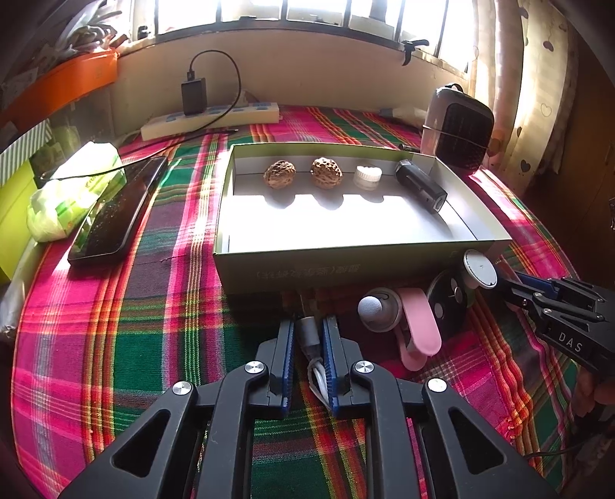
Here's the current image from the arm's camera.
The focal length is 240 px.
The tray sits 0.133m from the camera.
A gripper closing on the white cap needs an opening of about 0.026m.
The distance of the white cap at [368, 177] from the tray at [346, 264] is about 0.125m.
